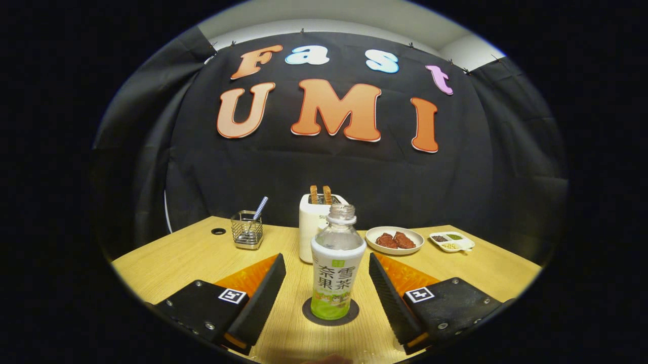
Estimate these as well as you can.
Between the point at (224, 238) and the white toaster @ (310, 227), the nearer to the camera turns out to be the white toaster @ (310, 227).
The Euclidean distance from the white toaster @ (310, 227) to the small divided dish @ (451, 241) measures 0.448 m.
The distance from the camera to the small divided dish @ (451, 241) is 0.394 m.
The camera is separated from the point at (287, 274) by 0.278 m.
